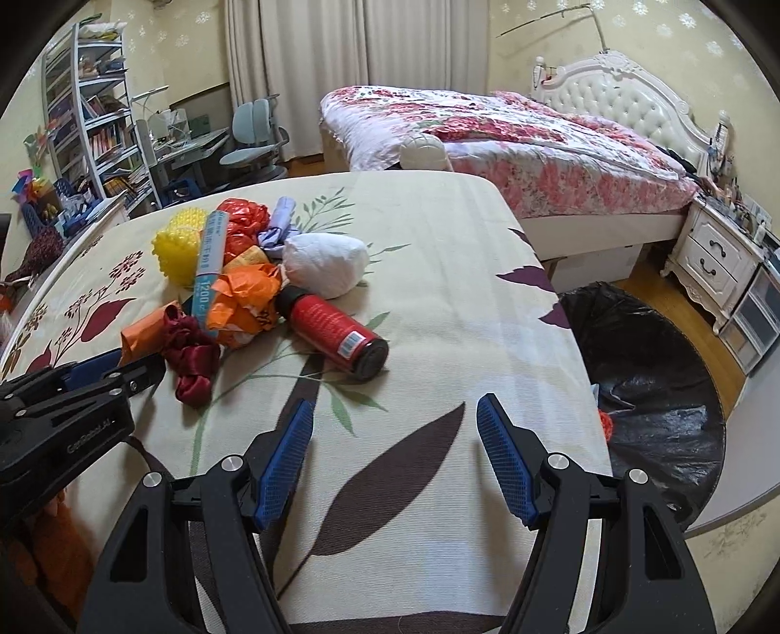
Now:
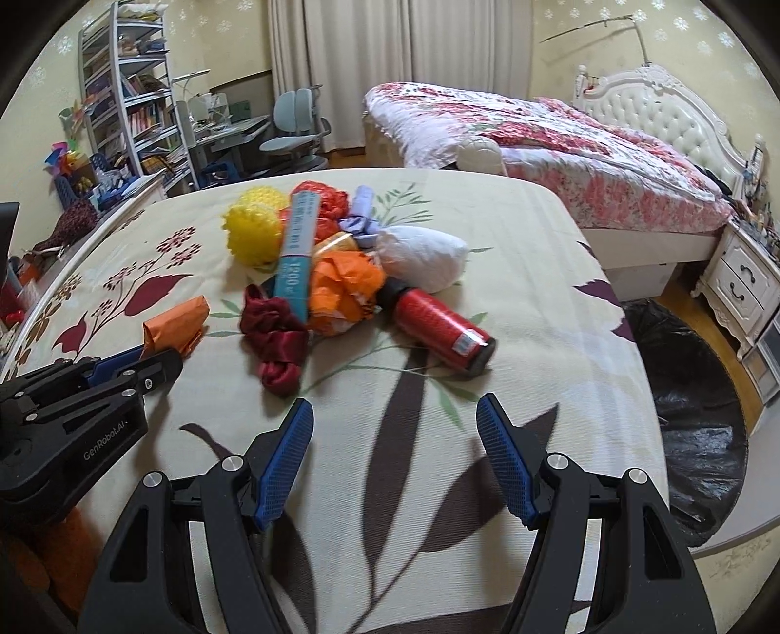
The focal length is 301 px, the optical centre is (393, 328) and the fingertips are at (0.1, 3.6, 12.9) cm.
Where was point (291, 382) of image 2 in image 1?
[200, 393]
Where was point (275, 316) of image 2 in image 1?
[186, 333]
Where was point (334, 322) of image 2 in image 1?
[235, 335]
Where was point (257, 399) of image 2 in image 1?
[178, 411]
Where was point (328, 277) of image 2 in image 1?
[222, 293]
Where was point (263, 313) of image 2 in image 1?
[176, 331]
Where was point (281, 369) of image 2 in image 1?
[191, 382]
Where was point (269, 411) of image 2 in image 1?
[186, 422]
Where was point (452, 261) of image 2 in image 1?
[346, 264]
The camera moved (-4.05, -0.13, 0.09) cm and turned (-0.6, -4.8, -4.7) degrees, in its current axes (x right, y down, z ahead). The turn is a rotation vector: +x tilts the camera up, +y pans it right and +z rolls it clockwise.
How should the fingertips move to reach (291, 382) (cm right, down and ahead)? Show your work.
In image 1: (200, 393)
Lens distortion: too large to triangulate
Estimated depth ≈ 13.0 cm
Right of the camera ≈ -4.7 cm
Down from the camera ≈ 2.5 cm
From the fingertips = (right, down, depth) − fingertips = (-4.7, 2.5, 13.0) − (0.1, 3.6, 12.9) = (-4.8, -1.1, 0.1) cm
Between the fingers? maybe
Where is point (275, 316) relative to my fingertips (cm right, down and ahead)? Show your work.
In image 1: (186, 333)
Lens distortion: too large to triangulate
Estimated depth ≈ 14.0 cm
Right of the camera ≈ -5.9 cm
Down from the camera ≈ -0.6 cm
From the fingertips = (right, down, depth) − fingertips = (-5.9, -0.6, 14.0) − (0.1, 3.6, 12.9) = (-6.0, -4.2, 1.1) cm
Between the fingers? no
